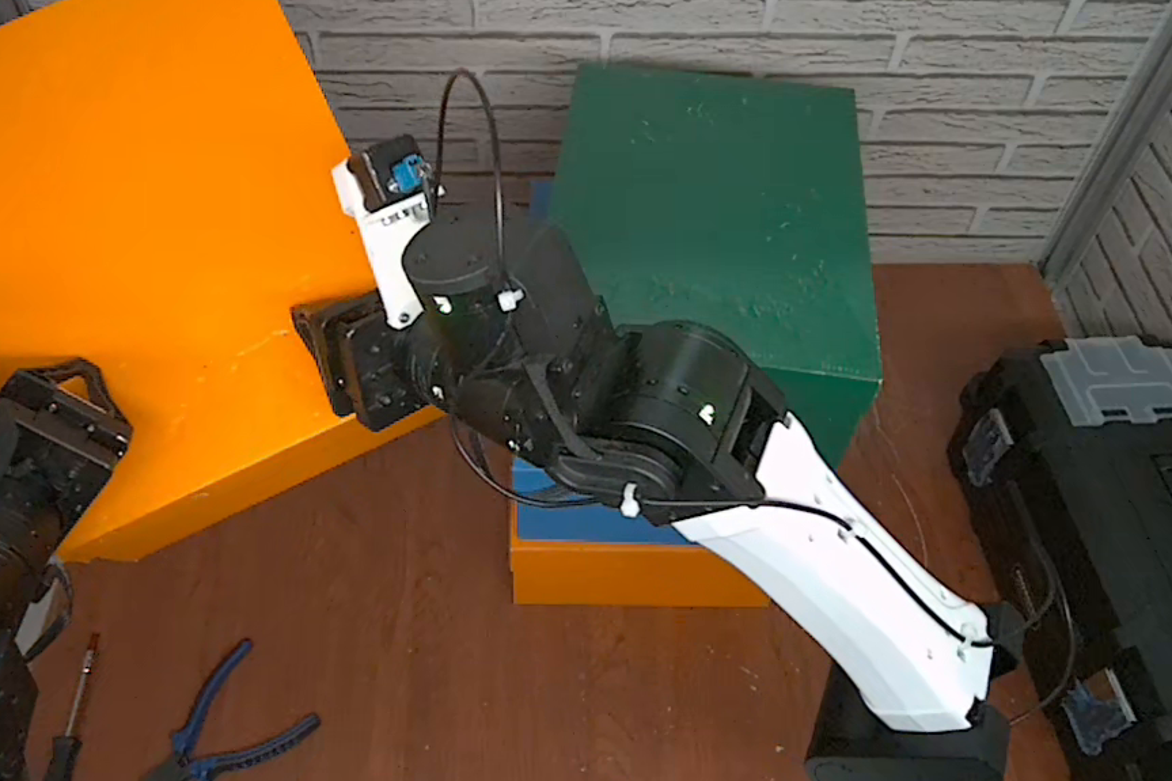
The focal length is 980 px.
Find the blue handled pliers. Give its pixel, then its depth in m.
(178, 765), 0.837 m
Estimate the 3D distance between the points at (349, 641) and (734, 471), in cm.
60.2
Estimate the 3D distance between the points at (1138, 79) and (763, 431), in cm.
89.1
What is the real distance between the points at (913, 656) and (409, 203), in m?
0.328
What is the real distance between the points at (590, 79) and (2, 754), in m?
0.702
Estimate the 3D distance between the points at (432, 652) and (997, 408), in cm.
57.7
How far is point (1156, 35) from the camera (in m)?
1.032
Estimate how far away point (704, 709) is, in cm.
88.4
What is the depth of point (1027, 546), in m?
0.868
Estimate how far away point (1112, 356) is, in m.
0.912
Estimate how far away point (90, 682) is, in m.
0.889
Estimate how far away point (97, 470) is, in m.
0.499
